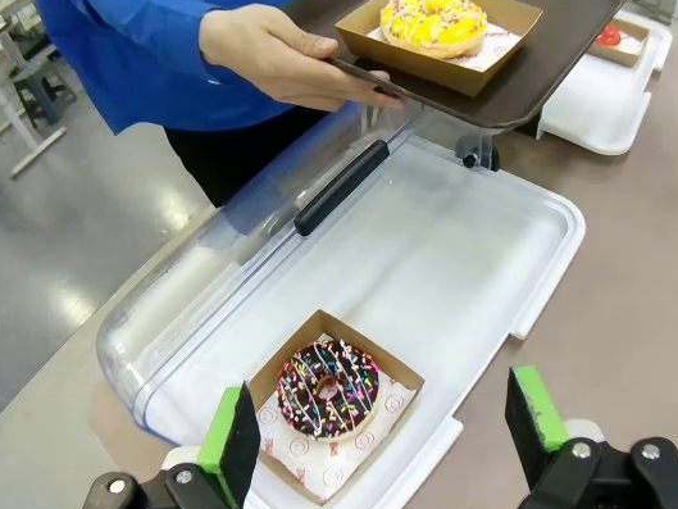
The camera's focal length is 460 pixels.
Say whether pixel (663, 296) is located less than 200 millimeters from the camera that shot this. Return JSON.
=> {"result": false}
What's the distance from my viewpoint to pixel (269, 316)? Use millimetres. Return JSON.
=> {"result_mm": 494}
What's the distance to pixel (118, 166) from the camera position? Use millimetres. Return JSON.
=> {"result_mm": 2277}
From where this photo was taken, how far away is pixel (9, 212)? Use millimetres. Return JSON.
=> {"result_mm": 2300}
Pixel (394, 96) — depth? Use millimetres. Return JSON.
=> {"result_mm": 360}
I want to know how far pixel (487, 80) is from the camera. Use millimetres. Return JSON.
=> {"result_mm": 350}
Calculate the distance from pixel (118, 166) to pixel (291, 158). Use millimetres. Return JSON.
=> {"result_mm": 2264}
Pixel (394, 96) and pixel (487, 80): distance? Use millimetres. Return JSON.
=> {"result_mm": 80}
